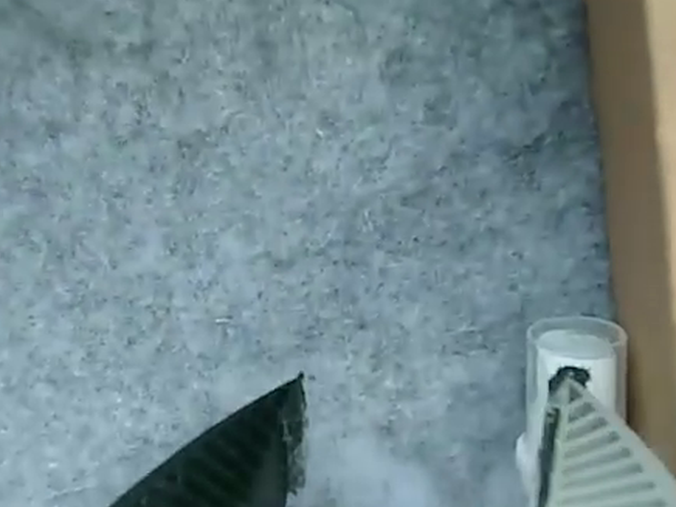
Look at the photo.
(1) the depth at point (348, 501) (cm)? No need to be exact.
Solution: Somewhere near 15 centimeters.
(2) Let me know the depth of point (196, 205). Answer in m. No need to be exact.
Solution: It's about 0.15 meters away.
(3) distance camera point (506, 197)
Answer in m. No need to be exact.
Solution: Around 0.14 meters.
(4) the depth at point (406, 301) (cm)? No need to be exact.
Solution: It's about 15 centimeters away.
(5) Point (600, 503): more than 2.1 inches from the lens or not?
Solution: yep
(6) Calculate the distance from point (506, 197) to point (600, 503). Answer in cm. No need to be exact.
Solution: ~7 centimeters
